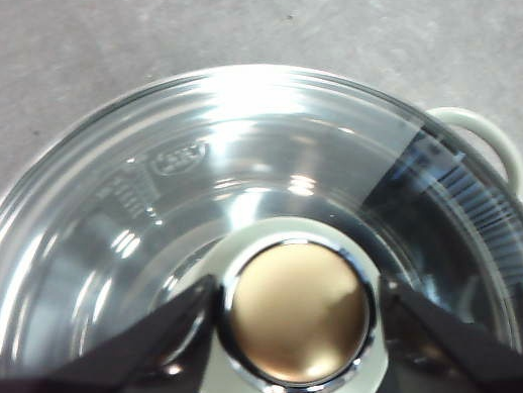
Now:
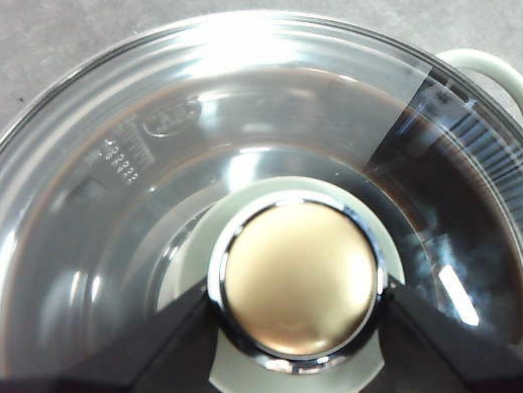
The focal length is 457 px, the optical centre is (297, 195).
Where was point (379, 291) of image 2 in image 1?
moved
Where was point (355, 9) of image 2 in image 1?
[356, 64]
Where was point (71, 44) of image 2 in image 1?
[87, 84]
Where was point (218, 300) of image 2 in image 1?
moved
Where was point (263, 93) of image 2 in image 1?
[263, 141]
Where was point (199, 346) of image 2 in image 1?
on the gripper
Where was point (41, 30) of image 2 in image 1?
[61, 70]
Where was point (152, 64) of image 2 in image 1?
[164, 111]
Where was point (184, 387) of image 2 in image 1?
on the gripper
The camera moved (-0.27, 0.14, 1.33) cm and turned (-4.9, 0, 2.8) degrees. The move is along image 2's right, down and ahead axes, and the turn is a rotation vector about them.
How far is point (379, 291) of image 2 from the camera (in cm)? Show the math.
Same point in image 1: it moved, so can't triangulate
Depth ≈ 11.5 cm
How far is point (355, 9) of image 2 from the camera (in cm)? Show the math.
Same point in image 1: (356, 64)
Lens distortion: small
With the camera's turn undone = (356, 64) rotated by (4.9, 0, -2.8) degrees = (350, 18)
Shift in y = 18 − 9 = 9 px, too small to triangulate
Depth ≈ 37.4 cm
